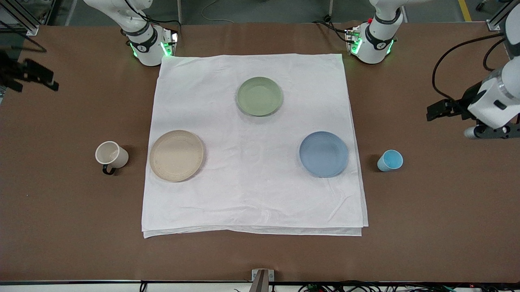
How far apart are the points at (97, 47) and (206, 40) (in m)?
0.551
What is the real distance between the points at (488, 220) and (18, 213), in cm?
181.4
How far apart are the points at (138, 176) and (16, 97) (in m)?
0.732
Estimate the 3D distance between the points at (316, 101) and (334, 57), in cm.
25.4
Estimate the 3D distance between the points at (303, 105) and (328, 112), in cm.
11.3
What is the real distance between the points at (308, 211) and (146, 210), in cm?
62.8
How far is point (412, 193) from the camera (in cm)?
105.8
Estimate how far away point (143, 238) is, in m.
1.007
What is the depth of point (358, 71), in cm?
126.5
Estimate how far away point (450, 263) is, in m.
0.963
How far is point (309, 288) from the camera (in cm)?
94.7
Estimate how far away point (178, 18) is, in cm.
237.1
